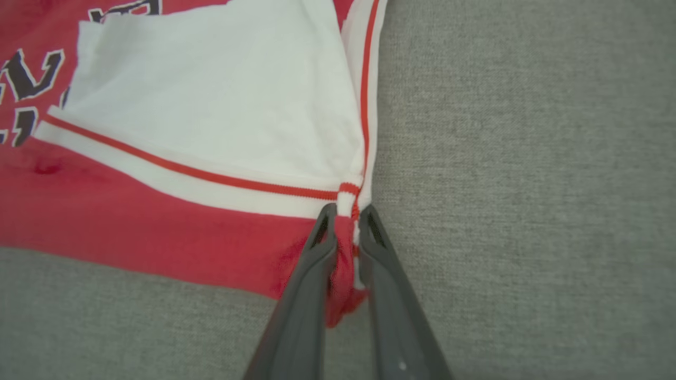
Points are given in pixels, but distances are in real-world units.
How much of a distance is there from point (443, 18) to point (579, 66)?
6.4 centimetres

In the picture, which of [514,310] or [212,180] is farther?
[212,180]

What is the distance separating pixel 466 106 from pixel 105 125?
6.63 inches

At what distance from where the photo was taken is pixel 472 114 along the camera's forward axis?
110 millimetres

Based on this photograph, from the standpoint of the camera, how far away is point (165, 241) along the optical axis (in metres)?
0.109

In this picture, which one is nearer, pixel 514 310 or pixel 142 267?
pixel 514 310

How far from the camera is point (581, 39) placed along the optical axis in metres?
0.113

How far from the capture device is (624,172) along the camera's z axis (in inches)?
3.71

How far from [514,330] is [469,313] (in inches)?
0.61

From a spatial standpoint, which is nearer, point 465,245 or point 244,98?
point 465,245

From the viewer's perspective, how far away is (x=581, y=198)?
9.4 centimetres

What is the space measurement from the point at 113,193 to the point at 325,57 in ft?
0.371

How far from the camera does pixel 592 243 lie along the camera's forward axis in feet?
0.296

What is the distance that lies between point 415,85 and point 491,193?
0.189 ft

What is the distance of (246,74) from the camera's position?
12.5 centimetres

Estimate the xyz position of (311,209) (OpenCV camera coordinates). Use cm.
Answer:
(-1.0, 0.8, 10.3)

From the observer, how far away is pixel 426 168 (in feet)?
0.349

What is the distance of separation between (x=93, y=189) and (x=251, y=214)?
0.080 meters

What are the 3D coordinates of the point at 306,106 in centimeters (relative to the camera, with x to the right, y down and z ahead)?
(-1.4, -3.6, 11.4)

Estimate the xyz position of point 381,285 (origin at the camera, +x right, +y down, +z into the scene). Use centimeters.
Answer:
(1.1, 2.5, 6.8)

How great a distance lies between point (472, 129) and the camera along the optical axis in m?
0.108
